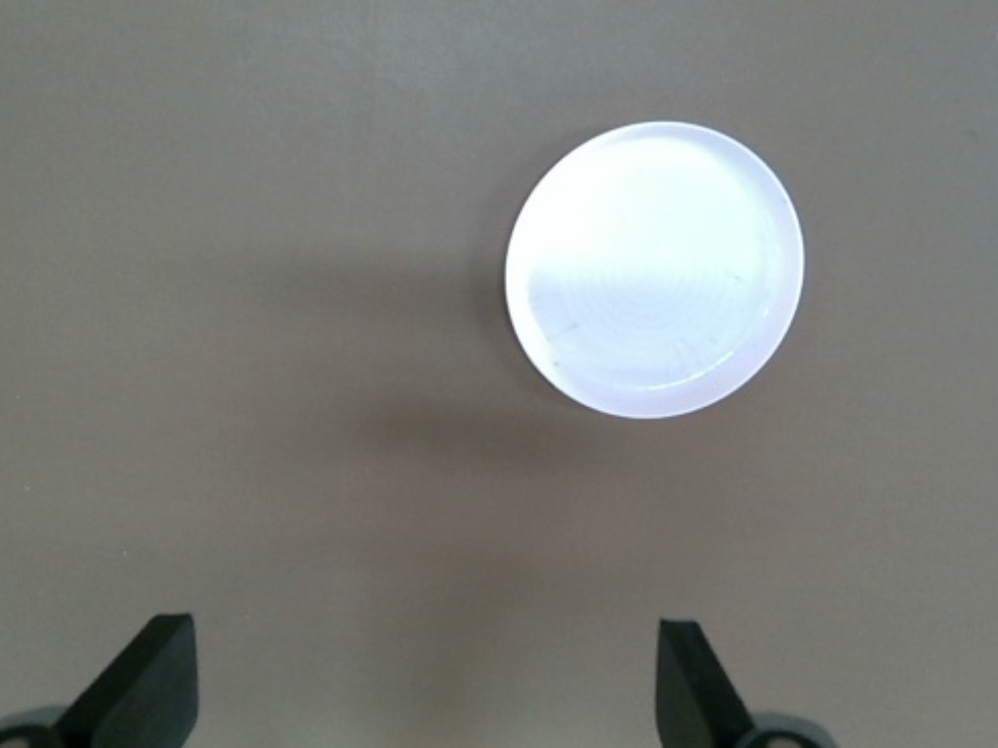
estimated width of the plate (cm): 18.6
the plate distance from lens (cm): 49.7
